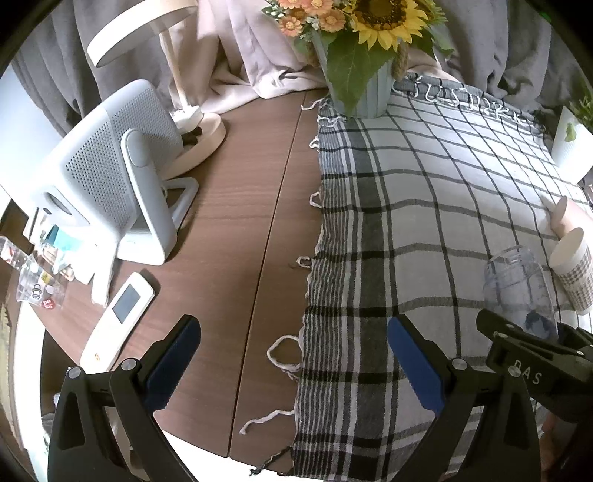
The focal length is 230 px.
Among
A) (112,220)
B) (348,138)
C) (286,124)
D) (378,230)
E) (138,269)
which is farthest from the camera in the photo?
(286,124)

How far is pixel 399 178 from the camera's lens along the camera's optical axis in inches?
9.36

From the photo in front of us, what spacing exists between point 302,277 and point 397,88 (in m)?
0.442

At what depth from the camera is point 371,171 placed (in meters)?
0.251

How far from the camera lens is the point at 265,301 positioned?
201 millimetres

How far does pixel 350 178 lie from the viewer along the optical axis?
0.247m

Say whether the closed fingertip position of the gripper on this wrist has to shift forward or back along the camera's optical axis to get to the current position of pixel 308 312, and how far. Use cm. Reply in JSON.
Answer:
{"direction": "forward", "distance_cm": 5.5}

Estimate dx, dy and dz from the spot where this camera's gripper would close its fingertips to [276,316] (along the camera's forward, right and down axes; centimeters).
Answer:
(6.2, -1.5, 2.1)

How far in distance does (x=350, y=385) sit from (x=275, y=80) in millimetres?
566

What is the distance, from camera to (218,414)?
0.154 metres

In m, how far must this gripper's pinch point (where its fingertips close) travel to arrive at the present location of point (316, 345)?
0.060

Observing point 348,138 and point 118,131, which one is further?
point 348,138

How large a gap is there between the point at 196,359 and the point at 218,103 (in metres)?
0.511

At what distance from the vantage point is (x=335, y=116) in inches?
13.01

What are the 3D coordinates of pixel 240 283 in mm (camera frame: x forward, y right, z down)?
(214, -52, 31)

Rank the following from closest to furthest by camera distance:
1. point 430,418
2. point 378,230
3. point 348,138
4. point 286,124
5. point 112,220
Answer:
1. point 430,418
2. point 112,220
3. point 378,230
4. point 348,138
5. point 286,124

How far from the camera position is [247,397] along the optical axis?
0.160 m

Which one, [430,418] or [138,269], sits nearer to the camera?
[430,418]

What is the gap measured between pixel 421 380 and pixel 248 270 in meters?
0.181

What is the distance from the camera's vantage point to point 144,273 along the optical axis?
24.0 cm

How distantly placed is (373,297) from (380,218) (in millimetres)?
83

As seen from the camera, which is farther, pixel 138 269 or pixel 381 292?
pixel 138 269

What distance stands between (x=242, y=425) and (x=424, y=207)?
0.274 metres

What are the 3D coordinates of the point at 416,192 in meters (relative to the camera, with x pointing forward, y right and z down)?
(0.223, 0.137, -0.066)

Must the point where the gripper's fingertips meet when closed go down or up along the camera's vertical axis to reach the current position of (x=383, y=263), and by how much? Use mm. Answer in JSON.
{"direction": "up", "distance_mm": 25}

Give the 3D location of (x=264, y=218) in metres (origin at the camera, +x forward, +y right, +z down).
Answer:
(0.248, -0.032, -0.036)

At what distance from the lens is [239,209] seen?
0.864ft
